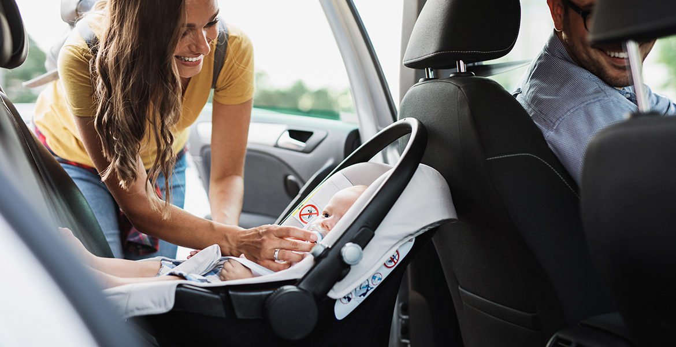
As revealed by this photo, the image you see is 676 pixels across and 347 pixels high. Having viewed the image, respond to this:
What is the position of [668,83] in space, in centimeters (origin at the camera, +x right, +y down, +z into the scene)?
(97, -26, 171)

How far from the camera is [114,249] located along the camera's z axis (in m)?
1.88

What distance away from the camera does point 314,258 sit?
3.90 feet

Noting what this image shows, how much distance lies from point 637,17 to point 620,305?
1.61 feet

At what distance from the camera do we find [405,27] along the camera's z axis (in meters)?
2.20

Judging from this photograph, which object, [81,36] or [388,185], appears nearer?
[388,185]

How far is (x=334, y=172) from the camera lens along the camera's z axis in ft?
5.68

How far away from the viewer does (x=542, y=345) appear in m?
1.36

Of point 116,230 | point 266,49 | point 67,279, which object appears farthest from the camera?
point 266,49

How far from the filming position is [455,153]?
54.7 inches

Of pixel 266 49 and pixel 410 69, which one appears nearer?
pixel 410 69

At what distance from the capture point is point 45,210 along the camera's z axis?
0.93 metres

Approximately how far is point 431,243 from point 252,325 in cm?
90

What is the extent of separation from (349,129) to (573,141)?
148 cm

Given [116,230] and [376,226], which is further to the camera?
[116,230]

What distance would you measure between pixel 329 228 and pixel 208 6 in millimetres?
651

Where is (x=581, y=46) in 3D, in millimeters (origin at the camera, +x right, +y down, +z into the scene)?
(622, -324, 1484)

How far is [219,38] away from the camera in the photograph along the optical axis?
1769mm

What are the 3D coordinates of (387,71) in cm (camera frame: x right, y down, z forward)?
(21, -44, 252)

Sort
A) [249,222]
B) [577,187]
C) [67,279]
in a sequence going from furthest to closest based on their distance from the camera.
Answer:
[249,222] → [577,187] → [67,279]

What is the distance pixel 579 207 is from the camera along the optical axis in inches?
51.7

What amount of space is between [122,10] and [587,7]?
1.14 metres

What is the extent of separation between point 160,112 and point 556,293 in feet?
3.42
